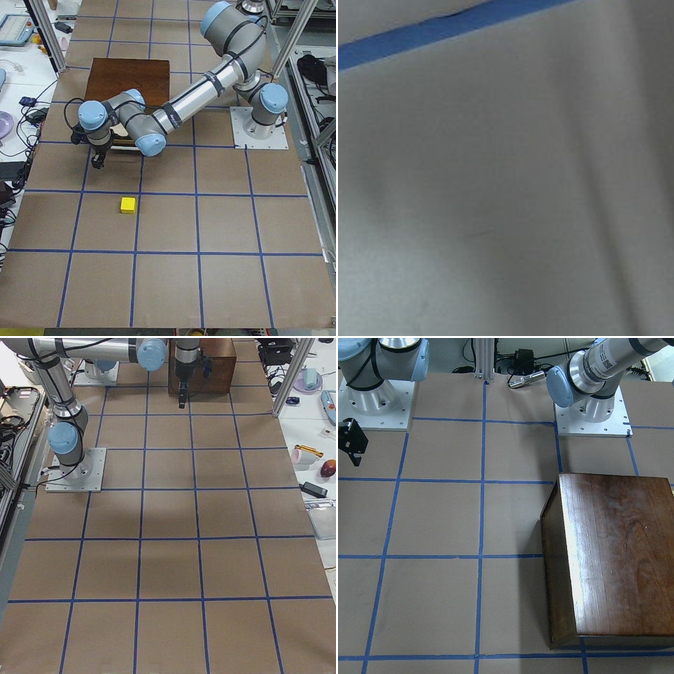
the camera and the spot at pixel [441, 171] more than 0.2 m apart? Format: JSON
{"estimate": true}
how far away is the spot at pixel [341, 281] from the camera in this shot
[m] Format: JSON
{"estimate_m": 0.28}
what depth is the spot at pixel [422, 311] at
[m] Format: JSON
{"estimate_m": 0.28}
